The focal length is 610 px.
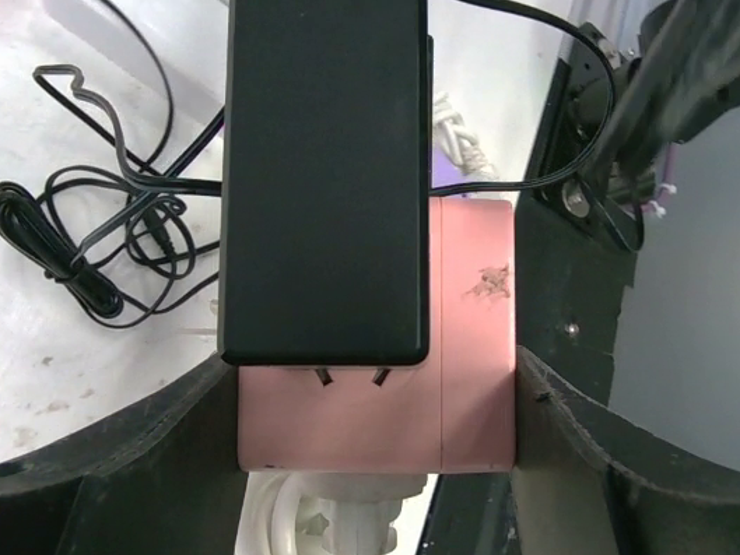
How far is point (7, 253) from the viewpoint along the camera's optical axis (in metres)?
0.274

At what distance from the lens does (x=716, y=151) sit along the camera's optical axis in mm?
632

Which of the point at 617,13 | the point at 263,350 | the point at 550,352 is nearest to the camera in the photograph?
the point at 263,350

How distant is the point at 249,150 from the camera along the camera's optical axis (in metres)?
0.087

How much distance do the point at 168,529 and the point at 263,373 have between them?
0.038 metres

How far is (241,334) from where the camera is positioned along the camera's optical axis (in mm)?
84

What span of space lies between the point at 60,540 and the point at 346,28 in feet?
0.245

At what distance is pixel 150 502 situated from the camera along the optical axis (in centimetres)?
8.6

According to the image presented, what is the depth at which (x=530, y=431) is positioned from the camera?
0.363 ft

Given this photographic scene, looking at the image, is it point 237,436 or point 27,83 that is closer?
point 237,436

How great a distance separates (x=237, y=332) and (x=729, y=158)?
711mm

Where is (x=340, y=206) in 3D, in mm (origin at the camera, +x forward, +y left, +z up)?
(85, 4, 10)

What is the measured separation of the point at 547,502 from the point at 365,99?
7.1cm

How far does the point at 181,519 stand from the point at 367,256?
0.173 feet

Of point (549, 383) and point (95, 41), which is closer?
point (549, 383)

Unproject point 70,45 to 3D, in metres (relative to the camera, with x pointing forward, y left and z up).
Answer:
(0.307, 0.148, 0.115)

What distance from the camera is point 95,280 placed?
11.09 inches

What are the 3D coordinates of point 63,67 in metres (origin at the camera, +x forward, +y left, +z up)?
(0.300, 0.148, 0.101)

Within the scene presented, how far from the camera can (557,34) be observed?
1.711 ft

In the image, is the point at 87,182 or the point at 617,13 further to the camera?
the point at 617,13

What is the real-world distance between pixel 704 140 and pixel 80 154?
0.597 meters

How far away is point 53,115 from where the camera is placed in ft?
0.970

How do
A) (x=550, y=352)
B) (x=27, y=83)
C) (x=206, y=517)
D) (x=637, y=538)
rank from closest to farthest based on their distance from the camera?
1. (x=637, y=538)
2. (x=206, y=517)
3. (x=27, y=83)
4. (x=550, y=352)
